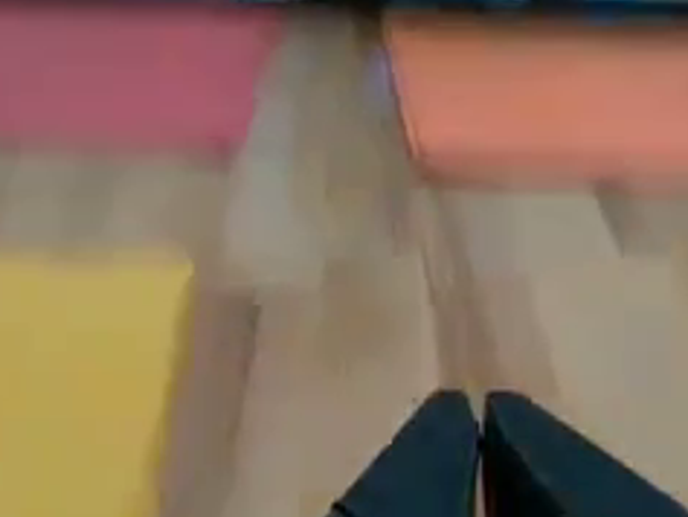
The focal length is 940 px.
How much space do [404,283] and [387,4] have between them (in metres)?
0.405

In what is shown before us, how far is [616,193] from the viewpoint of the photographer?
0.480 meters

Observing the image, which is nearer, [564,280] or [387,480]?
[387,480]

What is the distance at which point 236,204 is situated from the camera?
0.455 m

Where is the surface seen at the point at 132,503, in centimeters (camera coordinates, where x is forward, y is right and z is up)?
(28.5, -6.3, -7.4)

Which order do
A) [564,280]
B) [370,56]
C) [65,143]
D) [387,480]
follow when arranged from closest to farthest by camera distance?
[387,480]
[564,280]
[65,143]
[370,56]

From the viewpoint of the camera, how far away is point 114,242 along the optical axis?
42.2 centimetres

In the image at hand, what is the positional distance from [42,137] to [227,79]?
13.0 centimetres

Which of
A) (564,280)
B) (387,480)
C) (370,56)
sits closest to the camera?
(387,480)

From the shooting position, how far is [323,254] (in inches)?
16.51

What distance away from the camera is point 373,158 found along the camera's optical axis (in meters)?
0.504

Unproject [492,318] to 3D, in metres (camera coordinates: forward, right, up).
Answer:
(0.381, 0.061, -0.024)

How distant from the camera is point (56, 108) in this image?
0.545 m

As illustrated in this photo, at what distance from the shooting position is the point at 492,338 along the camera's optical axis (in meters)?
0.370

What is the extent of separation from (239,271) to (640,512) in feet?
1.115

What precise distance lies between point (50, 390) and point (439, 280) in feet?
0.540

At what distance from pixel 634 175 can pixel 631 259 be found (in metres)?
0.090

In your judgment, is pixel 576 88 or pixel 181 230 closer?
pixel 181 230

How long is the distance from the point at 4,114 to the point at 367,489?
1.654 ft

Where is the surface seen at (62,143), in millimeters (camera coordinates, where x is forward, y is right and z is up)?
(508, -148, 60)

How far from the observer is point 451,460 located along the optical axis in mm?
84

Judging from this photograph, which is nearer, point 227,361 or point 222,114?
point 227,361

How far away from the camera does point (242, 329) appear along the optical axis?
368 millimetres
